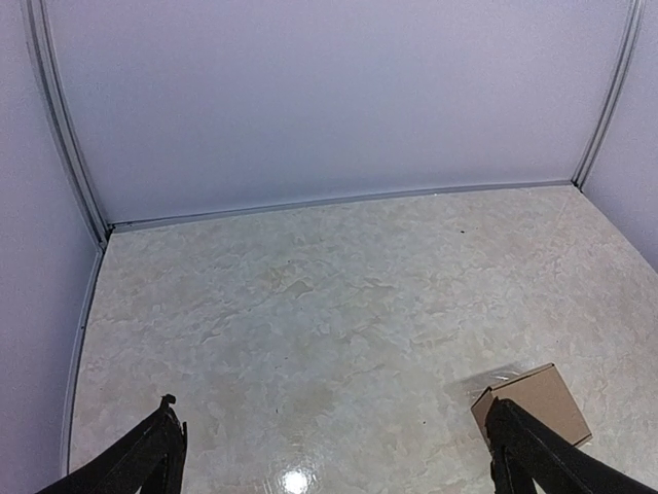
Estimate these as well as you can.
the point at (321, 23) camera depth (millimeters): 471
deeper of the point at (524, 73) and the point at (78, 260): point at (524, 73)
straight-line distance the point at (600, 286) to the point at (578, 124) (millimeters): 436
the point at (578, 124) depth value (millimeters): 726
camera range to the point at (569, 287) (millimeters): 547
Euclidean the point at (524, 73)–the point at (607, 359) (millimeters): 555
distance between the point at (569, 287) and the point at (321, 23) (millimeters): 601
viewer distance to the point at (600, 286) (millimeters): 550
